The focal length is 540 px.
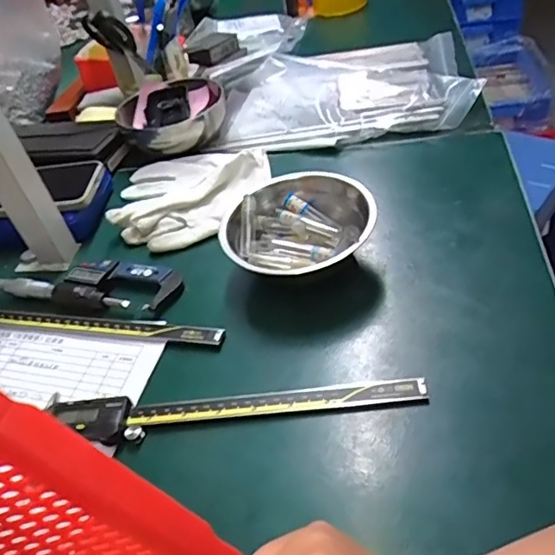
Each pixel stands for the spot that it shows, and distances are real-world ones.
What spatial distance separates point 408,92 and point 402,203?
0.606 ft

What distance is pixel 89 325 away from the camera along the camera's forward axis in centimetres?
46.3

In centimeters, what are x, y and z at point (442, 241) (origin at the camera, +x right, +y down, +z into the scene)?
(14.5, -3.1, 47.2)

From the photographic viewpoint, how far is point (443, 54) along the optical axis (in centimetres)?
73.7

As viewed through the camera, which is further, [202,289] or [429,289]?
[202,289]

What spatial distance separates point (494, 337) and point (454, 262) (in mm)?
86

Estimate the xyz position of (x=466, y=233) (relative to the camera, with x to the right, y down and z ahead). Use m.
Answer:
(0.166, -0.039, 0.471)

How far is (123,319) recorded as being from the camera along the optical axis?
0.465 meters

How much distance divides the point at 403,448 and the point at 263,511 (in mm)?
96

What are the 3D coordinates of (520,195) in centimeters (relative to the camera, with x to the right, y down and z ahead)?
(21.8, -7.4, 48.3)

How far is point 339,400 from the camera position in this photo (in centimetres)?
36.4

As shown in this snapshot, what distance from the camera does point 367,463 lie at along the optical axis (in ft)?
1.109

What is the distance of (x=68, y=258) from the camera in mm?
542

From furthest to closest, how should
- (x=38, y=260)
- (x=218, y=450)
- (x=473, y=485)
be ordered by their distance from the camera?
(x=38, y=260) > (x=218, y=450) > (x=473, y=485)

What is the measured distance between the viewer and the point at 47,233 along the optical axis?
51.3cm

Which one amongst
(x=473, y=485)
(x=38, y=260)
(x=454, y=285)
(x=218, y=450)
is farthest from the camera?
(x=38, y=260)

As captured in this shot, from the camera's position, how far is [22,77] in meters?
0.800

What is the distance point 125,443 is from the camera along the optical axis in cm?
37.3

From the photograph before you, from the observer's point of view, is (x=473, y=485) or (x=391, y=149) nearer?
(x=473, y=485)

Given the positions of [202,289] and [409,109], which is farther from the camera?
[409,109]

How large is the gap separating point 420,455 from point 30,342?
33.5 centimetres

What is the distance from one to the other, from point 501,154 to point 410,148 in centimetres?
9.4

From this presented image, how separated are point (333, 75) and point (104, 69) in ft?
1.141
